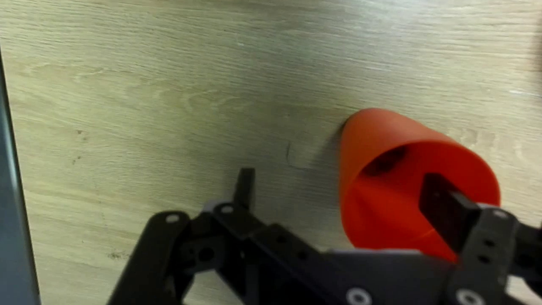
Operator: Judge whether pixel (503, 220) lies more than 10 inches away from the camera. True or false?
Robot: false
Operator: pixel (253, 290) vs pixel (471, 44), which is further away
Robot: pixel (471, 44)
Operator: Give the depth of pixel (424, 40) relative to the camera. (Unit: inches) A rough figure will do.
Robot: 10 inches
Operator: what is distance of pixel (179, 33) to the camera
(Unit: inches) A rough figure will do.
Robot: 11 inches
